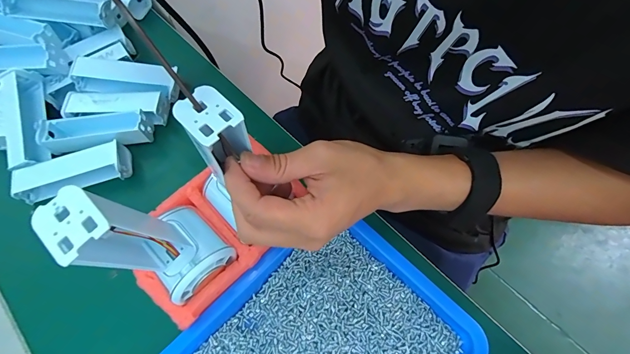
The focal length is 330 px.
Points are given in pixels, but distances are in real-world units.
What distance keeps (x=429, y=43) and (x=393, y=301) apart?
0.688ft

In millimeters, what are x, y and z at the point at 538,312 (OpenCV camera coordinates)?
(653, 397, 964)

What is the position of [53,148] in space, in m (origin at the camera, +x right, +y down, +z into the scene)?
(-0.268, -0.029, 0.339)

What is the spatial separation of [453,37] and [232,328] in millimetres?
287

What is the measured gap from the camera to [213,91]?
0.175 m

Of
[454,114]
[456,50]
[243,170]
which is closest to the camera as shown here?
[243,170]

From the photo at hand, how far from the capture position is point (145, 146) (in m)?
0.357

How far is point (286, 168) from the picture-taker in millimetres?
205

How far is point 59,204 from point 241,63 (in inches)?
17.31

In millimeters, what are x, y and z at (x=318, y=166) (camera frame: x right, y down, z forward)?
(2, -7, 206)

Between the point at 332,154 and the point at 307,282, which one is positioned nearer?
the point at 332,154

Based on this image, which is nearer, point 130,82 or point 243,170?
point 243,170

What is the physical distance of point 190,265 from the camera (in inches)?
9.17

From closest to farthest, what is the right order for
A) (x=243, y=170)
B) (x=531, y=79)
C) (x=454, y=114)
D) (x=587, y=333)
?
1. (x=243, y=170)
2. (x=531, y=79)
3. (x=454, y=114)
4. (x=587, y=333)

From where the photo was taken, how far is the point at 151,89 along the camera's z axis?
354 millimetres

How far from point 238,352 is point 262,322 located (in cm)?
2.8

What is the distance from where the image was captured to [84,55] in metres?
0.380

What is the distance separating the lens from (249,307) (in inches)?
10.89

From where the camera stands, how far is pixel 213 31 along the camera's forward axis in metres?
0.499

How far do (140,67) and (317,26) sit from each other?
340 millimetres

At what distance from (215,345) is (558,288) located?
1123 mm

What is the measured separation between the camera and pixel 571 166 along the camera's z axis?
0.786 feet

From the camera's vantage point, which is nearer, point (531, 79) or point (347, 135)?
point (531, 79)
